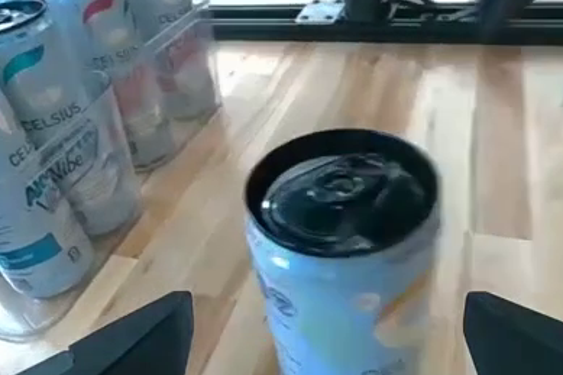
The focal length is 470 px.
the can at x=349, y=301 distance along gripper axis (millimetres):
6
